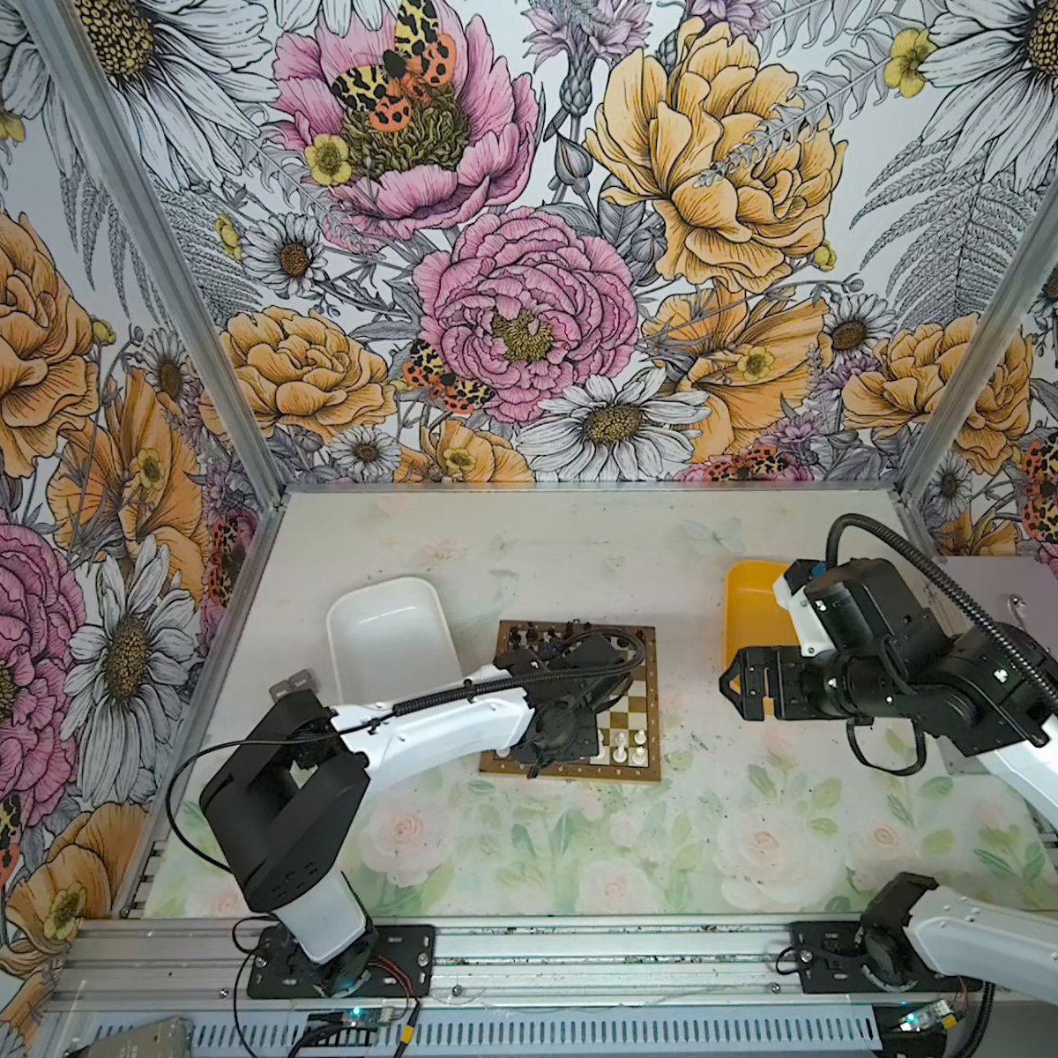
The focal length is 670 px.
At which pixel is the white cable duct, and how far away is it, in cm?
(808, 1035), 71.3 cm
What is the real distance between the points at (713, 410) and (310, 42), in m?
0.760
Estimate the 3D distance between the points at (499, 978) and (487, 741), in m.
0.349
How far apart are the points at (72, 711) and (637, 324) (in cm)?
90.7
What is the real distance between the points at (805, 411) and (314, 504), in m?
0.902
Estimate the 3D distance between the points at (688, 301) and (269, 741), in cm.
84.5
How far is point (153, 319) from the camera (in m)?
0.934
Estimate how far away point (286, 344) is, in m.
1.060
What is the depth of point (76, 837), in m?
0.775
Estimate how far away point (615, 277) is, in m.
0.984
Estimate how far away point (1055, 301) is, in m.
0.928
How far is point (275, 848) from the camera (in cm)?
44.7
